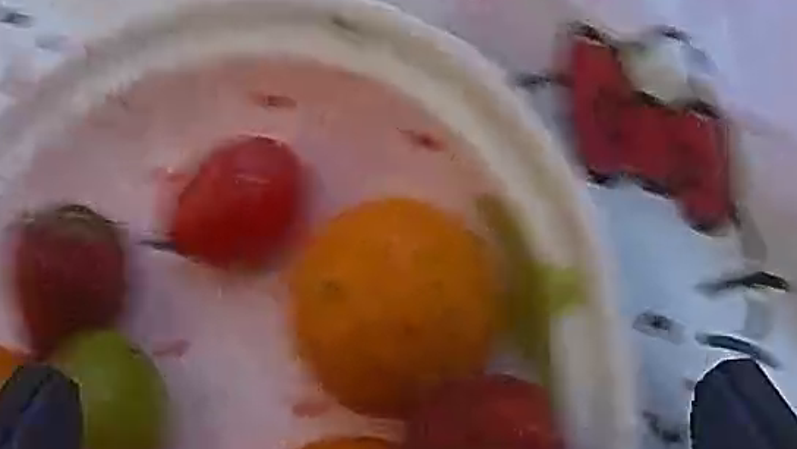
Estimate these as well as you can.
If you spun the picture half a turn, which of the green fruit at [125, 404] or the red tomato at [239, 206] would sit lower in the frame?
Answer: the red tomato
If the camera rolled a half turn around its lens axis, which side of the image would the green fruit at [125, 404] be on, left or right?
Answer: right
Which vertical edge of the frame is the closest one to the red tomato at [239, 206], left or right?
Answer: left
In photo terms, if a rope tied to the green fruit at [125, 404] is pulled rightwards, does the green fruit at [125, 404] move toward the centre or away from the centre?
Answer: toward the centre
